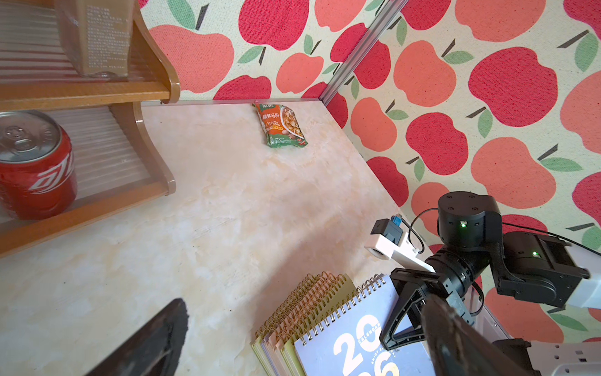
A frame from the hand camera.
What's the range from the camera to the top lilac calendar @ x=350, y=354?
Options: 27.9 centimeters | 39.8 centimeters
27.9 centimeters
Can you estimate how far pixel x=61, y=150 is from the top lilac calendar @ x=350, y=354?
Options: 150.8 centimeters | 57.5 centimeters | 35.5 centimeters | 93.1 centimeters
35.5 centimeters
What's the 3D distance pixel x=382, y=121 to pixel x=529, y=192?
Options: 21.6 centimeters | 41.9 centimeters
41.9 centimeters
How far are pixel x=260, y=108 and pixel x=522, y=316 from each other?
Options: 45.9 centimeters | 181.1 centimeters | 359.6 centimeters | 91.2 centimeters
91.2 centimeters
Depth to pixel x=61, y=150, please.
Options: 38.3 centimeters | 11.3 centimeters | 70.5 centimeters | 20.8 centimeters
20.8 centimeters
Does the camera see pixel x=383, y=148 at a greater distance than pixel x=529, y=192?
Options: No | Yes
Yes
Need to know the nearer one: pixel x=382, y=121 or pixel x=193, y=372.
Options: pixel x=193, y=372 | pixel x=382, y=121
pixel x=193, y=372
How far does the camera sit from pixel x=522, y=316?
Options: 67.8 centimeters | 47.3 centimeters | 33.0 centimeters
67.8 centimeters
